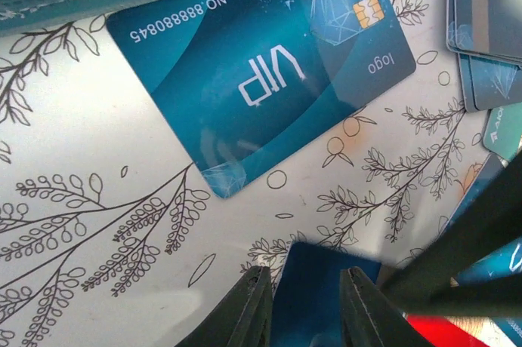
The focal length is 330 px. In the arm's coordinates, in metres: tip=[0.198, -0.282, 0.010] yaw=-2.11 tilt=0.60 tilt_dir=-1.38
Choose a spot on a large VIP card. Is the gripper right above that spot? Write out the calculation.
Large VIP card: at (260, 62)
Going straight down, the gripper lands at: (294, 275)
Offset right in the picture ≈ -0.010 m
Offset up in the picture ≈ 0.065 m
Picture right, in the arm's axes = (cos(yaw), sin(yaw)) = (cos(-2.11), sin(-2.11)) = (-0.513, -0.858)
Picture up, in the arm's axes = (-sin(yaw), cos(yaw)) = (0.858, -0.513)
Move = offset right × picture right + offset up × picture up = -0.010 × (-0.513, -0.858) + 0.065 × (0.858, -0.513) = (0.061, -0.025) m
Target = tip + move = (0.198, -0.282) + (0.061, -0.025) = (0.259, -0.307) m
Distance to move = √(0.061² + (-0.025)²) = 0.066 m
Lined up (within 0.02 m)? 0.066 ≥ 0.02, so no
